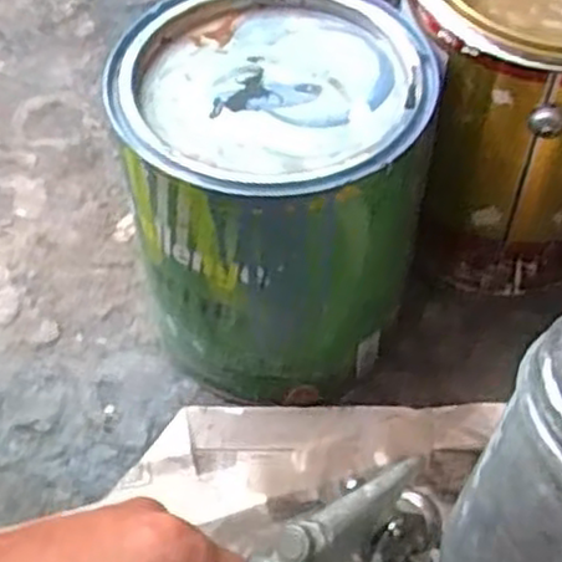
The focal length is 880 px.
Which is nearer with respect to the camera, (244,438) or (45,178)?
(244,438)

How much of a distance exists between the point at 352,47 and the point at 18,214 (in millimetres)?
305

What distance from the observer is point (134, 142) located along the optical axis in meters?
0.409

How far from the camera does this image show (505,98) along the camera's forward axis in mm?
453

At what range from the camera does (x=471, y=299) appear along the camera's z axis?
0.589 meters

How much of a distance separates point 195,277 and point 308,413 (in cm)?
12.0

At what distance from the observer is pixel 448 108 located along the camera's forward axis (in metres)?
0.480

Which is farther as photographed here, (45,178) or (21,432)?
(45,178)

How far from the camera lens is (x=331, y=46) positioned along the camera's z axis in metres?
0.473

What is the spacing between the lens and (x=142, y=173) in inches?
16.46

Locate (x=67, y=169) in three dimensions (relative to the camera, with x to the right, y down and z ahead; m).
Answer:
(-0.162, -0.085, 0.680)

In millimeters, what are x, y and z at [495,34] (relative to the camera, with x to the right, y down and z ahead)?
(107, -123, 432)

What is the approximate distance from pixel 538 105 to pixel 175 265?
0.204 metres

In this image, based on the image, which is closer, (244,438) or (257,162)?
(257,162)

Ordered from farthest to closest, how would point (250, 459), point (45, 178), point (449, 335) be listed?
point (45, 178), point (449, 335), point (250, 459)

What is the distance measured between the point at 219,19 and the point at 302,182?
13.3 cm

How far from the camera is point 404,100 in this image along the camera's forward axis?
1.439 feet

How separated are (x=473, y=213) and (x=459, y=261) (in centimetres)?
4.7

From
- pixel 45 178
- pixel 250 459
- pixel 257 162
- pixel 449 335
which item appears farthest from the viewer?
pixel 45 178

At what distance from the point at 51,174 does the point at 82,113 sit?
0.073 meters

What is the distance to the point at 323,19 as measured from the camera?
1.581 feet

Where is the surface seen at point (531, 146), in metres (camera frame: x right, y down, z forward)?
(0.136, -0.073, 0.471)

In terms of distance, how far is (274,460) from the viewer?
51.8cm
